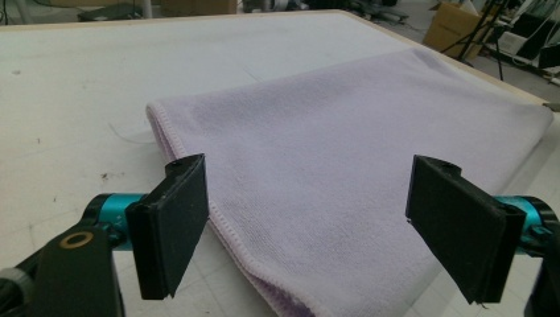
- Where along the depth axis is the surface at x=50, y=68, counting from the camera?
- approximately 25.2 centimeters
- Is it the surface at x=106, y=56 or the surface at x=33, y=95 that's closer to the camera?
- the surface at x=33, y=95
- the surface at x=278, y=284 or the surface at x=234, y=101 nearer to camera
- the surface at x=278, y=284
- Distance from the surface at x=106, y=56 to the surface at x=278, y=284?
- approximately 29.0 centimeters
- Which lies at the greater depth: the surface at x=349, y=107 or the surface at x=74, y=132?
- the surface at x=349, y=107
